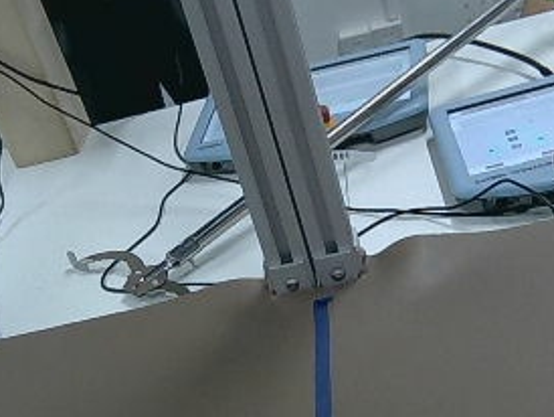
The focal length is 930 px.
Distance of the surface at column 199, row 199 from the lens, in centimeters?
approximately 108.8 centimeters
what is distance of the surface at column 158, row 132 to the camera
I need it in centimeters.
approximately 131.2 centimeters
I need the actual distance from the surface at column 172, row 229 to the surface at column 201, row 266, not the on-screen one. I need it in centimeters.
approximately 11.1 centimeters
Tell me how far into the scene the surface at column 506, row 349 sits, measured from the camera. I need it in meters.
approximately 0.542 meters
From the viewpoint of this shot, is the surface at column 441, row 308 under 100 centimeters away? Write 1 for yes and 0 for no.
1
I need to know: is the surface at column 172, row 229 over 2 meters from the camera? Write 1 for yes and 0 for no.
0
